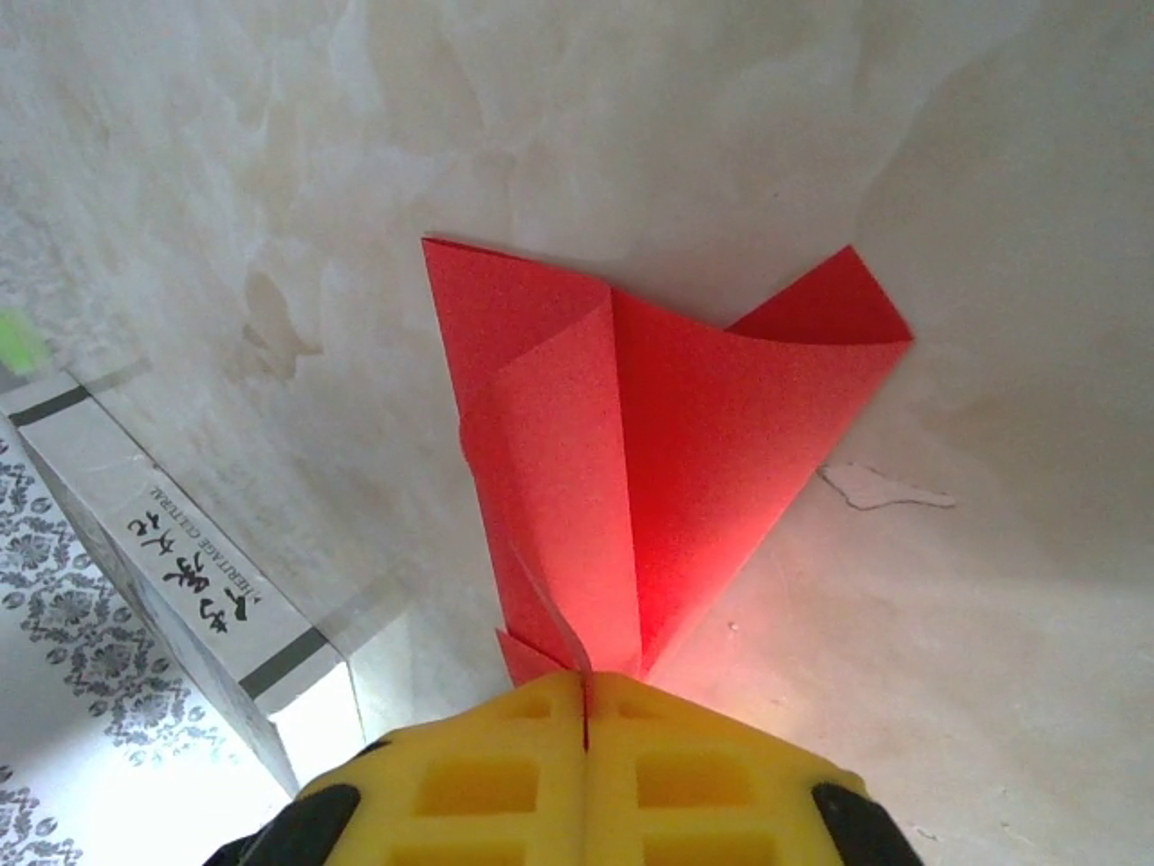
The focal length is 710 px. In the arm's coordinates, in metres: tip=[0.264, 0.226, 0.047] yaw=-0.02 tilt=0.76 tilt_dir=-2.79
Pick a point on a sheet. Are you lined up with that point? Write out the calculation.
Sheet: pixel (669, 451)
Going straight down, the gripper lands at: (700, 581)
Gap right in the picture ≈ -0.008 m
Gap up in the picture ≈ 0.021 m
Picture right, in the arm's axes = (cos(yaw), sin(yaw)) = (cos(-0.02), sin(-0.02)) = (1.000, -0.020)
Picture up, in the arm's axes = (-sin(yaw), cos(yaw)) = (0.020, 1.000)
Move = gap right · picture right + gap up · picture up = -0.008 · (1.000, -0.020) + 0.021 · (0.020, 1.000) = (-0.008, 0.021) m
New position = tip + move = (0.264, 0.226) + (-0.008, 0.021) = (0.256, 0.247) m
Length of the move = √((-0.008)² + 0.021²) = 0.022 m
Lined up (within 0.02 m)? 0.022 ≥ 0.02, so no
